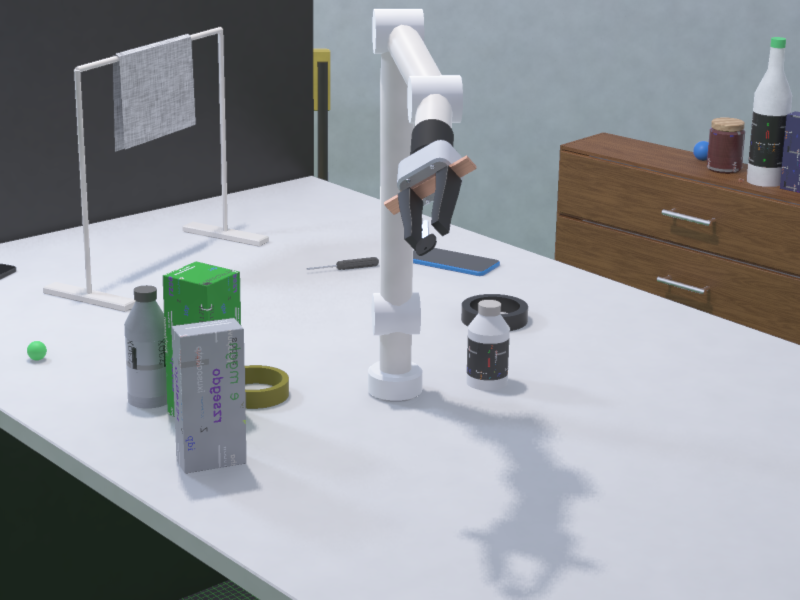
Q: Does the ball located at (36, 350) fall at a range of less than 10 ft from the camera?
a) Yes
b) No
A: a)
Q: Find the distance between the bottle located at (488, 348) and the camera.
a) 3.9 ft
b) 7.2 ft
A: b)
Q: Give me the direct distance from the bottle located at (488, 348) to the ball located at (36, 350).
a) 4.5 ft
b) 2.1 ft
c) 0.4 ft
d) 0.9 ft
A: b)
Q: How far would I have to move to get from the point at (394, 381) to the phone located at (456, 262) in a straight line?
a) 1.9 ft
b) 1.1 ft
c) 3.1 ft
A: a)
